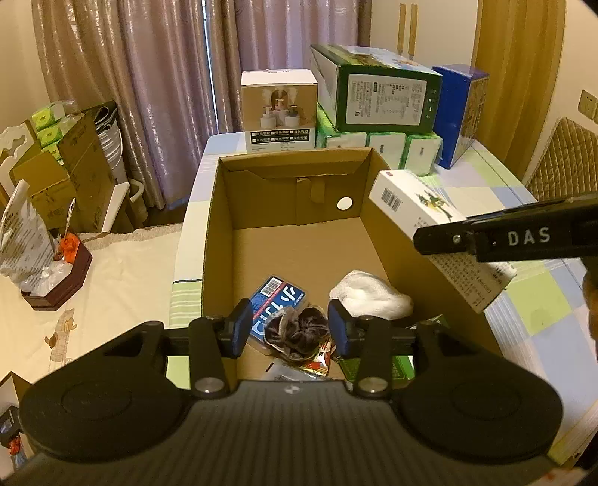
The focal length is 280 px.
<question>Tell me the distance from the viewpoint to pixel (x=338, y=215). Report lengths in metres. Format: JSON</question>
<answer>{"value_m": 0.437}</answer>
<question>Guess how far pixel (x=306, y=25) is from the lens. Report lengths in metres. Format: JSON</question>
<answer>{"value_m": 1.089}</answer>
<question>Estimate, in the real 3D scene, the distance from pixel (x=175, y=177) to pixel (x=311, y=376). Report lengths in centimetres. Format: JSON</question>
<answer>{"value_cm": 159.1}</answer>
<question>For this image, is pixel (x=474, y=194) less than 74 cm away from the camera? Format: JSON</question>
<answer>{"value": true}</answer>
